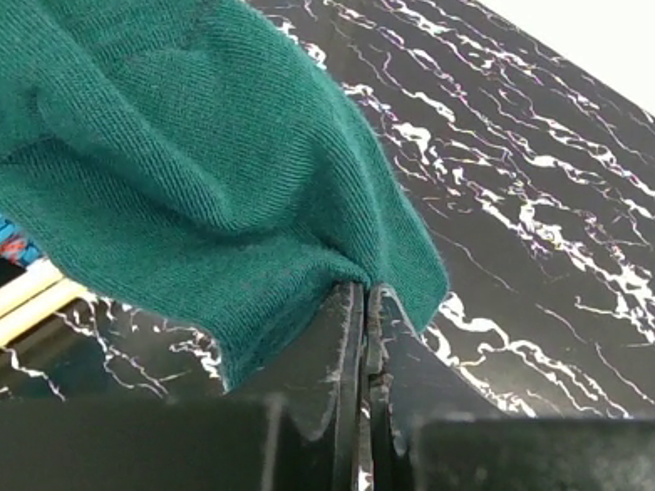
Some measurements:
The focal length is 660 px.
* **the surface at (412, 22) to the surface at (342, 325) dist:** 73.3 centimetres.
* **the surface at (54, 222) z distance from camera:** 13.5 centimetres.
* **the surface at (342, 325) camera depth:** 11.0 centimetres.
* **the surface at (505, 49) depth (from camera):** 77.6 centimetres.
